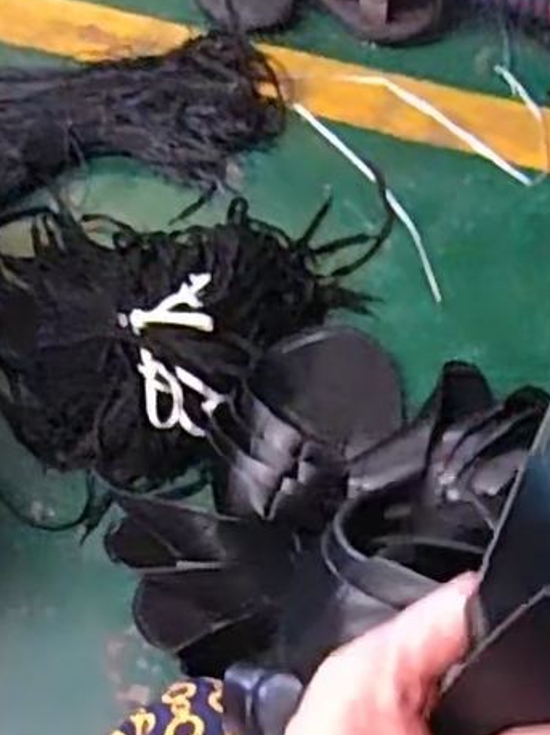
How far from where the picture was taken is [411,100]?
133.2cm

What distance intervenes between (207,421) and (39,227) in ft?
1.262

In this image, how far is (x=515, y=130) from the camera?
1.339 meters

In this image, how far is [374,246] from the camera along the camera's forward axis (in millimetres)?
1227

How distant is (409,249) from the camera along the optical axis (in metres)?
1.225

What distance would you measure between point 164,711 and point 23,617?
516mm

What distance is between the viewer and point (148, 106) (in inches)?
50.53

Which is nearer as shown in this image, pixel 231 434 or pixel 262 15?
pixel 231 434

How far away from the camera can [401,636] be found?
28.5 cm

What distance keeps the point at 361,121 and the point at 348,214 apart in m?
0.160

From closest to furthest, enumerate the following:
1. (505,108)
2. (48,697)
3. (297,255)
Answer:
1. (48,697)
2. (297,255)
3. (505,108)

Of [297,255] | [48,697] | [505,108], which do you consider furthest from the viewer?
[505,108]

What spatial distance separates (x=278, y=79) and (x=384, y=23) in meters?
0.178

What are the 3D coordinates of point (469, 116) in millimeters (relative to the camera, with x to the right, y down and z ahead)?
(253, -327, 1344)

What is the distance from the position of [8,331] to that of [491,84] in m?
0.725

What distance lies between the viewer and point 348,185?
4.208 feet

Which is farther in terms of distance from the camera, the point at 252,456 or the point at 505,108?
the point at 505,108

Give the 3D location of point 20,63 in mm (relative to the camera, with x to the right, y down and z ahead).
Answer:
(-347, -409, 1356)

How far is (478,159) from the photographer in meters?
1.313

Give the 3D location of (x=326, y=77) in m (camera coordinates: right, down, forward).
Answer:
(0.066, -0.381, 1.349)

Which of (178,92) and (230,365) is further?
(178,92)

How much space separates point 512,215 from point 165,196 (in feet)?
1.413

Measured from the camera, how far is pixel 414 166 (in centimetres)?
130.7
